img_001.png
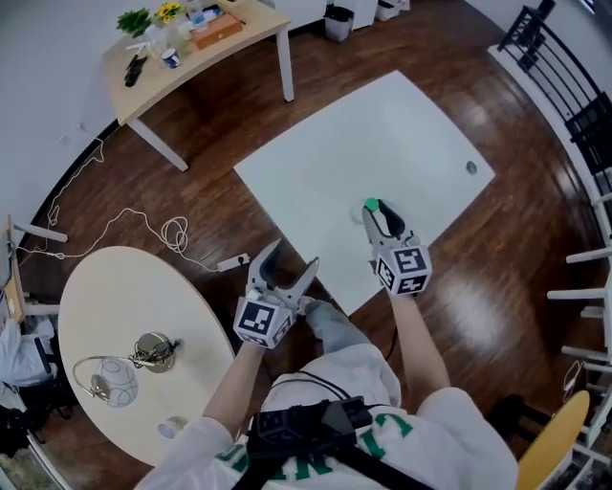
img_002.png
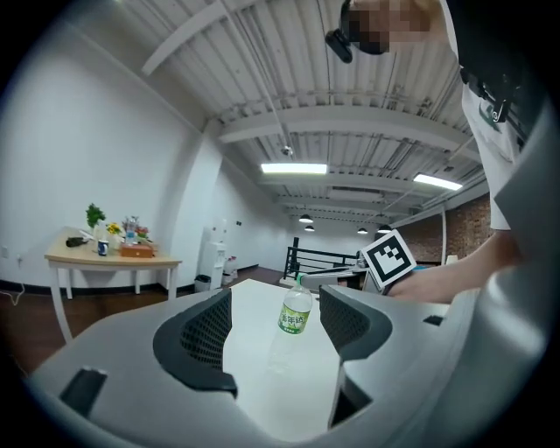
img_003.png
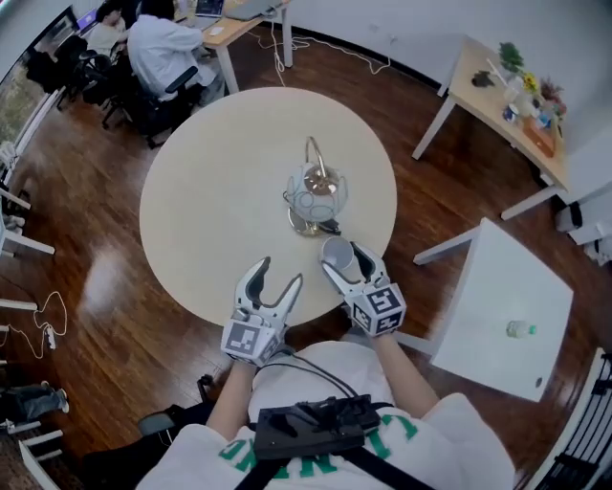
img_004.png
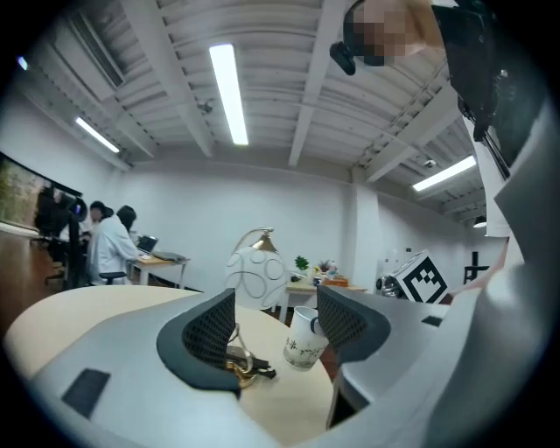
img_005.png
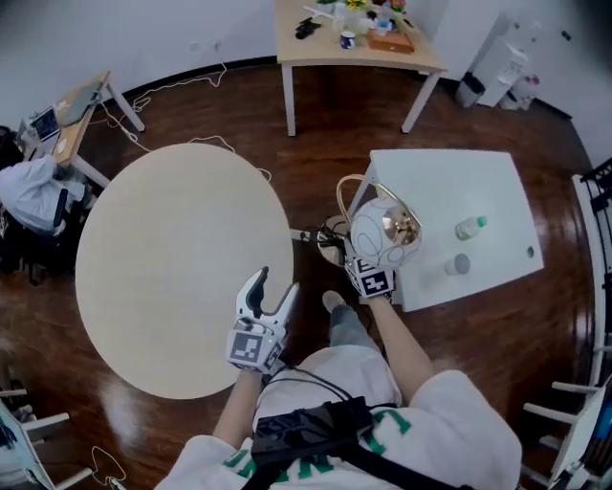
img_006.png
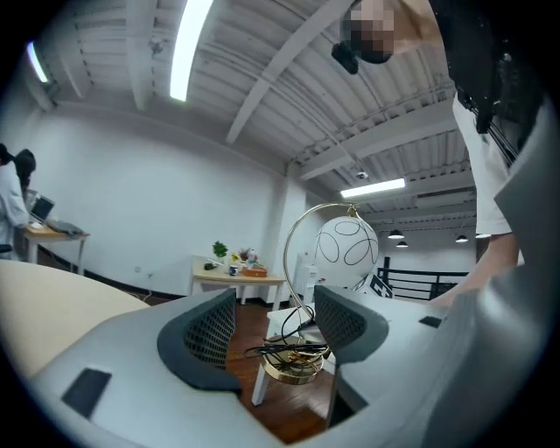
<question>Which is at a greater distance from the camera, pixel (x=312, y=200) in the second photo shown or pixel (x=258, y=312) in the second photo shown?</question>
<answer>Pixel (x=312, y=200) in the second photo shown.</answer>
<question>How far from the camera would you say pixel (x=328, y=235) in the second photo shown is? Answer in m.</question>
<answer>5.42 m.</answer>
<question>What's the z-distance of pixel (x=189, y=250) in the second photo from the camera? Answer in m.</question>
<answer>1.88 m.</answer>
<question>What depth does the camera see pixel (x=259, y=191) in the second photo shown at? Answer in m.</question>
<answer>4.59 m.</answer>
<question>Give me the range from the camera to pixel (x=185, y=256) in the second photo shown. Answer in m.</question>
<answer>1.81 m.</answer>
